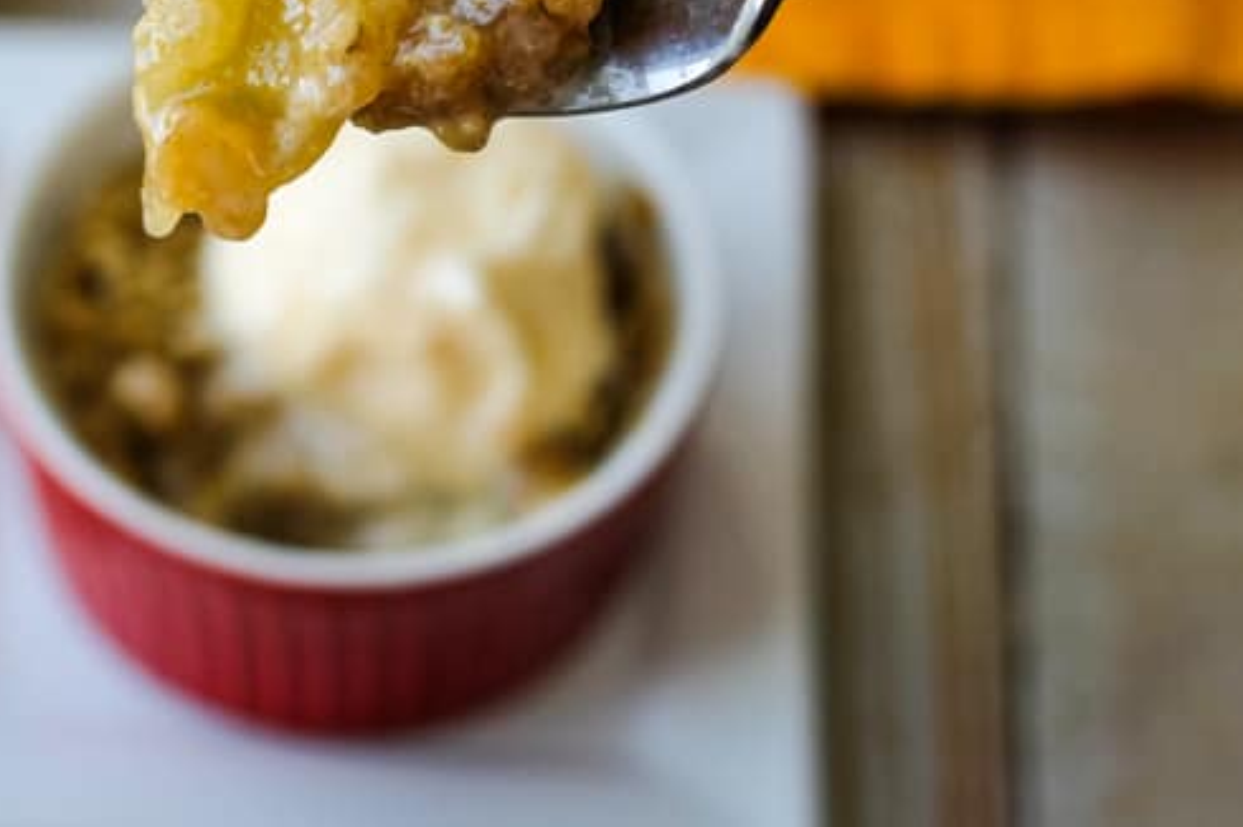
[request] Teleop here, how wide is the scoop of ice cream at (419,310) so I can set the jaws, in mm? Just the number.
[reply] 48
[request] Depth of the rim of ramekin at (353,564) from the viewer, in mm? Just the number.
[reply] 392
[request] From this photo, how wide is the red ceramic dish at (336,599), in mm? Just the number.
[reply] 79
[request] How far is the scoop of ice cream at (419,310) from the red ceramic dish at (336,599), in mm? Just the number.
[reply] 39
